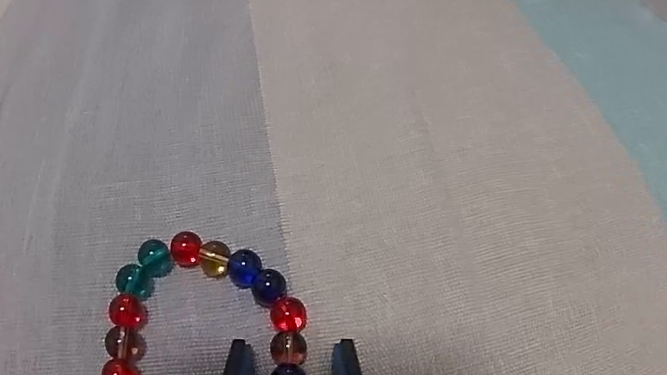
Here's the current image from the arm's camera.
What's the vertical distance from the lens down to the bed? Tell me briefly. The camera is 12.1 cm above the bed.
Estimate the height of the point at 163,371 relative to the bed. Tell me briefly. The point at 163,371 is 0.0 cm above the bed.
